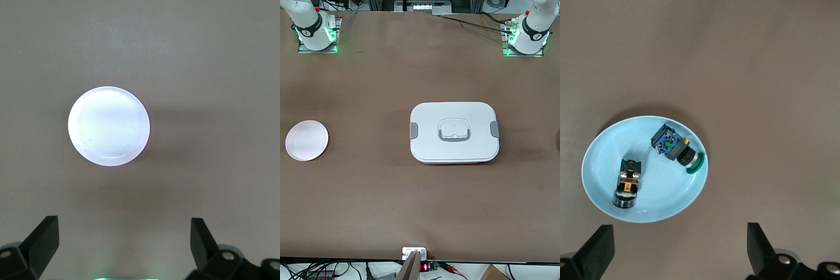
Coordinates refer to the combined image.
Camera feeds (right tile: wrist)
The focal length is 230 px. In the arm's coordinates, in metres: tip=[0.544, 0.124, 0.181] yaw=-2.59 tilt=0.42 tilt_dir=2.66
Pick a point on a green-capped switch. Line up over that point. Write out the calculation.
Green-capped switch: pixel (677, 150)
Spot straight below the gripper: (660, 138)
Gap right in the image ~ 0.021 m
Gap up in the image ~ -0.021 m
Image right, in the arm's axes = (cos(yaw), sin(yaw)) = (cos(-2.59), sin(-2.59)) = (-0.852, -0.524)
Image up, in the arm's axes = (-sin(yaw), cos(yaw)) = (0.524, -0.852)
Move = gap right * image right + gap up * image up = 0.021 * (-0.852, -0.524) + (-0.021) * (0.524, -0.852) = (-0.029, 0.007) m
Target = tip + move = (0.544, 0.124) + (-0.029, 0.007) = (0.515, 0.131) m
Length of the move = sqrt((-0.029)**2 + 0.007**2) = 0.030 m
Lined up already (within 0.02 m)? 0.030 >= 0.02, so no
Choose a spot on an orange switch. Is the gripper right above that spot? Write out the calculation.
Orange switch: pixel (627, 185)
Spot straight below the gripper: (660, 138)
Gap right in the image ~ -0.053 m
Gap up in the image ~ -0.066 m
Image right, in the arm's axes = (cos(yaw), sin(yaw)) = (cos(-2.59), sin(-2.59)) = (-0.852, -0.524)
Image up, in the arm's axes = (-sin(yaw), cos(yaw)) = (0.524, -0.852)
Move = gap right * image right + gap up * image up = -0.053 * (-0.852, -0.524) + (-0.066) * (0.524, -0.852) = (0.011, 0.084) m
Target = tip + move = (0.544, 0.124) + (0.011, 0.084) = (0.555, 0.208) m
Length of the move = sqrt(0.011**2 + 0.084**2) = 0.085 m
Lined up (within 0.02 m)? 0.085 >= 0.02, so no
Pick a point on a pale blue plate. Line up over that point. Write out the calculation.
Pale blue plate: pixel (665, 195)
Spot straight below the gripper: (660, 138)
Gap right in the image ~ 0.000 m
Gap up in the image ~ -0.121 m
Image right, in the arm's axes = (cos(yaw), sin(yaw)) = (cos(-2.59), sin(-2.59)) = (-0.852, -0.524)
Image up, in the arm's axes = (-sin(yaw), cos(yaw)) = (0.524, -0.852)
Move = gap right * image right + gap up * image up = 0.000 * (-0.852, -0.524) + (-0.121) * (0.524, -0.852) = (-0.063, 0.103) m
Target = tip + move = (0.544, 0.124) + (-0.063, 0.103) = (0.481, 0.227) m
Length of the move = sqrt((-0.063)**2 + 0.103**2) = 0.121 m
Lined up already (within 0.02 m)? 0.121 >= 0.02, so no
